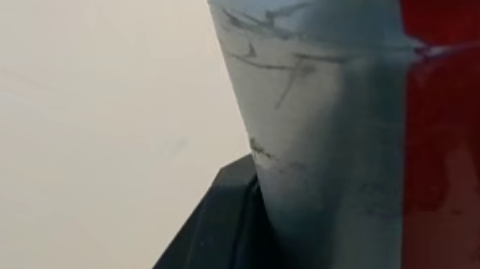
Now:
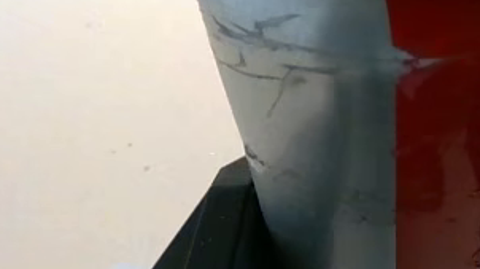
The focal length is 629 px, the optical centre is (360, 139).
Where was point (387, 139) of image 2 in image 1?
moved
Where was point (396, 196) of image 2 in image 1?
moved
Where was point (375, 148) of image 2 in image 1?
moved
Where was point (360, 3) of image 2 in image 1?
moved
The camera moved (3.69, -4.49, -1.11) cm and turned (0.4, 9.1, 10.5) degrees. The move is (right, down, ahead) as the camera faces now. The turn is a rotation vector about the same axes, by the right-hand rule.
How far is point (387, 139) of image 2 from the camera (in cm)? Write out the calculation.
In image 1: it moved, so can't triangulate
Depth by eye ~ 7.8 cm
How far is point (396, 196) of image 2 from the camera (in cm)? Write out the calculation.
In image 1: it moved, so can't triangulate
Depth by eye ~ 8.5 cm
